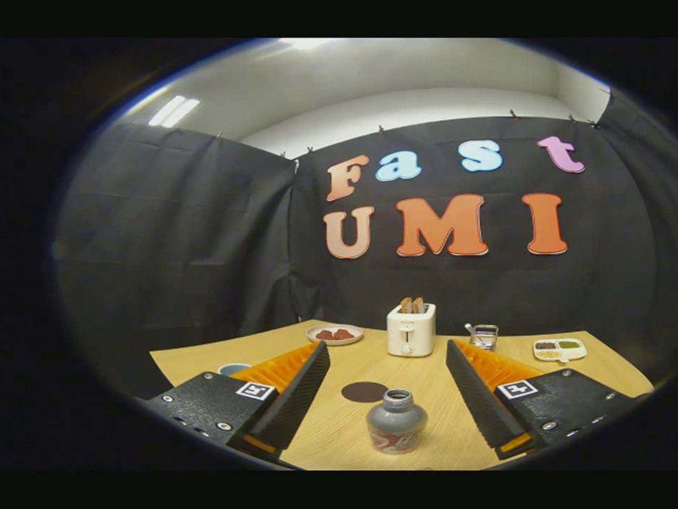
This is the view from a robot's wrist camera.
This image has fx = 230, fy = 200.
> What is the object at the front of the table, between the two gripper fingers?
It is a grey bottle with a short, open neck and a reddish label.
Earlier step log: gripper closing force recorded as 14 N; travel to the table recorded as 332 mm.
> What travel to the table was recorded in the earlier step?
332 mm
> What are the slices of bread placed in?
The white toaster
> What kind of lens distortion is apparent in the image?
Wide-angle fisheye distortion
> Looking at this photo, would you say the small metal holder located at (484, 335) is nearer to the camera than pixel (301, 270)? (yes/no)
yes
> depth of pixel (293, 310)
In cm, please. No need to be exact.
about 124 centimeters
